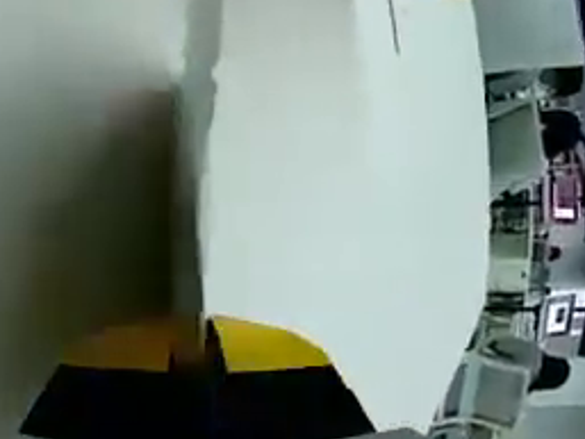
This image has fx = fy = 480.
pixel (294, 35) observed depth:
233 millimetres
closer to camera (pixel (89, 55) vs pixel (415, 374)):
Pixel (89, 55)
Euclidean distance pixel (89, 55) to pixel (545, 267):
4610 millimetres
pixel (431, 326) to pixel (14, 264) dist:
479 millimetres
